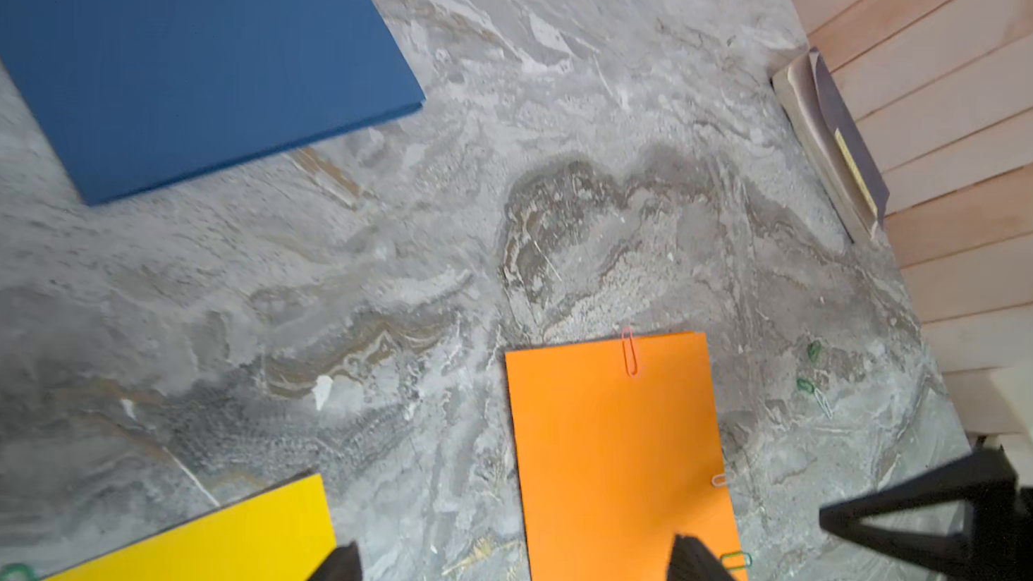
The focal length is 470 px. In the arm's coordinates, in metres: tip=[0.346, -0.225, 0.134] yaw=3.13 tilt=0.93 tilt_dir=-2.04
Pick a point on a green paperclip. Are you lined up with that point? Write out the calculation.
Green paperclip: at (9, 571)
Where the gripper would land if lowered vertically: (366, 515)
Gap right in the picture ≈ -0.103 m
Gap up in the picture ≈ -0.009 m
Picture right, in the arm's axes = (cos(yaw), sin(yaw)) = (cos(3.13), sin(3.13)) = (-1.000, 0.012)
Picture up, in the arm's axes = (-sin(yaw), cos(yaw)) = (-0.012, -1.000)
Move = gap right × picture right + gap up × picture up = -0.103 × (-1.000, 0.012) + (-0.009) × (-0.012, -1.000) = (0.103, 0.008) m
Goal = tip + move = (0.346, -0.225) + (0.103, 0.008) = (0.449, -0.217) m
Length of the move = √(0.103² + 0.008²) = 0.103 m
Lined up (within 0.02 m)? 0.103 ≥ 0.02, so no
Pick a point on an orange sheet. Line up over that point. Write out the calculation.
Orange sheet: at (615, 436)
Where the gripper would land if lowered vertically: (366, 515)
Gap right in the picture ≈ 0.134 m
Gap up in the picture ≈ 0.032 m
Picture right, in the arm's axes = (cos(yaw), sin(yaw)) = (cos(3.13), sin(3.13)) = (-1.000, 0.012)
Picture up, in the arm's axes = (-sin(yaw), cos(yaw)) = (-0.012, -1.000)
Move = gap right × picture right + gap up × picture up = 0.134 × (-1.000, 0.012) + 0.032 × (-0.012, -1.000) = (-0.134, -0.030) m
Goal = tip + move = (0.346, -0.225) + (-0.134, -0.030) = (0.212, -0.255) m
Length of the move = √((-0.134)² + (-0.030)²) = 0.137 m
Lined up before moving (within 0.02 m)? 0.137 ≥ 0.02, so no
